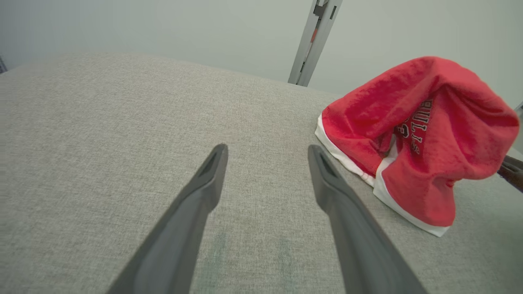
width across the garment - 127 mm
sensor-to-garment distance - 185 mm
